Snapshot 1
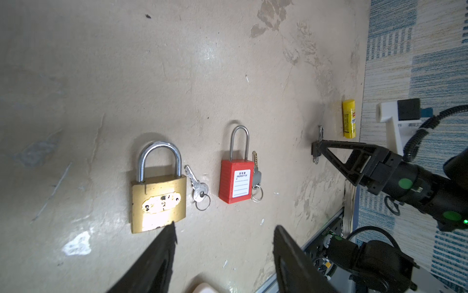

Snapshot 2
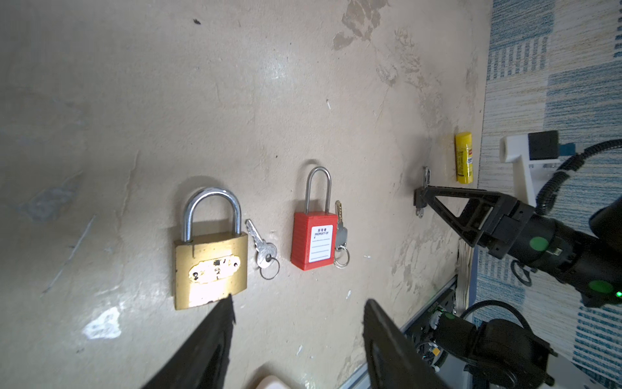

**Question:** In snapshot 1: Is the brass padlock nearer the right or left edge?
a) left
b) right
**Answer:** a

